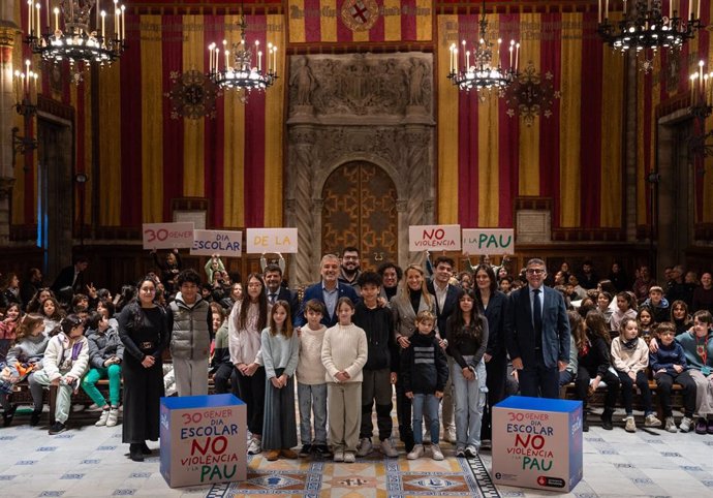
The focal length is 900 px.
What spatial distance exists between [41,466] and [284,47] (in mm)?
11930

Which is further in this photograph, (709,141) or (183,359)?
(709,141)

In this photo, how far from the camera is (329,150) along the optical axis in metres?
17.5

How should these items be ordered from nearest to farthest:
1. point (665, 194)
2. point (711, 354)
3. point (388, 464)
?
point (388, 464), point (711, 354), point (665, 194)

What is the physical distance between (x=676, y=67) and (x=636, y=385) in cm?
794

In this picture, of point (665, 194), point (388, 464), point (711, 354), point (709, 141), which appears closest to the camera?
point (388, 464)

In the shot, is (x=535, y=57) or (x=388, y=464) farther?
(x=535, y=57)

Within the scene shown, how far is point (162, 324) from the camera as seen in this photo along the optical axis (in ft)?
24.0

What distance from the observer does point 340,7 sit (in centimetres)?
1745

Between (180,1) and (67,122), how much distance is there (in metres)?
3.51

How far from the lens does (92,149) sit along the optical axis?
57.0ft

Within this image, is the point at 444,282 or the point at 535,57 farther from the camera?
the point at 535,57

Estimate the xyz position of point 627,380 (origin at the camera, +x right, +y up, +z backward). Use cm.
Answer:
(253, -123, -838)

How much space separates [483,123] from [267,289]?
10.3 m

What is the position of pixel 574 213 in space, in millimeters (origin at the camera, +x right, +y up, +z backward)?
(4208, 690, -17391)

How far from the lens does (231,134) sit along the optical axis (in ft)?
57.7

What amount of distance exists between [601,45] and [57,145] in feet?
34.0

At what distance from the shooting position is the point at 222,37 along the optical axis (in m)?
17.5

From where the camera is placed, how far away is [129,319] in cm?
721

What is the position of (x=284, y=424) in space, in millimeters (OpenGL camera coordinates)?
(-580, -1413, -7254)

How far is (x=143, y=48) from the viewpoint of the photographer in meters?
17.5

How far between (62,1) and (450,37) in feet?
28.8

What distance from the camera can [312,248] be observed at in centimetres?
1756
